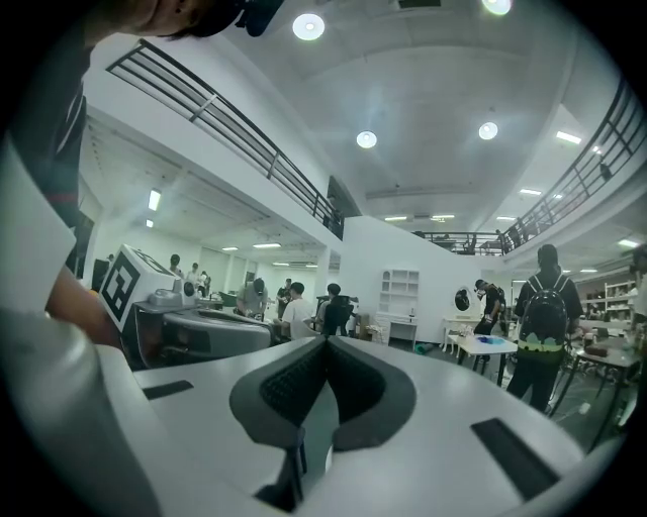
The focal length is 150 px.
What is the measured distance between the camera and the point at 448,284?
3.711 meters

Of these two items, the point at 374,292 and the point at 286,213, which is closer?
the point at 286,213

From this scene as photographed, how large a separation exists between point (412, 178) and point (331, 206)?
4406 mm

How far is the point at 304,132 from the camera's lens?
410.4cm

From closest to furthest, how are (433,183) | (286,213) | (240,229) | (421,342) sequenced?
(286,213) → (421,342) → (240,229) → (433,183)

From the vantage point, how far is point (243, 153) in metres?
2.509

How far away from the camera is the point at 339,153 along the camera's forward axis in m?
5.204

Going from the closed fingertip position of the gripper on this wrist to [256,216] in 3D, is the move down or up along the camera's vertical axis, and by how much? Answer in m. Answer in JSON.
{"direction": "up", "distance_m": 1.253}

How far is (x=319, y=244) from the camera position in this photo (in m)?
4.577

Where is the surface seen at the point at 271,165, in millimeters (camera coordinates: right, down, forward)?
(-1166, -2120, 2887)

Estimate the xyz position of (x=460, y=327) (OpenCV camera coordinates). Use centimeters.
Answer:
(359.1, 172.6, 311.1)

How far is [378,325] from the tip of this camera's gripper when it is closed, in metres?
4.319

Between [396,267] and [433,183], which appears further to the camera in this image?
[433,183]

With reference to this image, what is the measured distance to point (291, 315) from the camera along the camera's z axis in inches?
81.01

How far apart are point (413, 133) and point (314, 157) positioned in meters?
3.630

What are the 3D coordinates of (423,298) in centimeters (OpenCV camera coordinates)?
(277.7, 101.1, 387.8)

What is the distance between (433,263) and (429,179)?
15.013ft

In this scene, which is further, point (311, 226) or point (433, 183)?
point (433, 183)

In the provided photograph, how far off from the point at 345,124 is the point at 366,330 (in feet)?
21.410

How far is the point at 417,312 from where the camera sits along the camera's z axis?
3875 millimetres

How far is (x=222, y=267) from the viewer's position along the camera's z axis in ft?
23.851

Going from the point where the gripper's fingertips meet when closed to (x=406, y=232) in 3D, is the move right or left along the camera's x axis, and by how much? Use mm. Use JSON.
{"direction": "right", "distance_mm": 2584}

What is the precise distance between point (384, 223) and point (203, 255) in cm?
814.9

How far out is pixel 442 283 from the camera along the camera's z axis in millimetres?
3772

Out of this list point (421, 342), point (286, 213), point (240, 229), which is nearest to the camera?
point (286, 213)

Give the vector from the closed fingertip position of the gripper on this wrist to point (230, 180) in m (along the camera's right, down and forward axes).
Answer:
(-1.463, -1.344, 1.894)

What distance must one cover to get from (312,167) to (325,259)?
3.081 metres
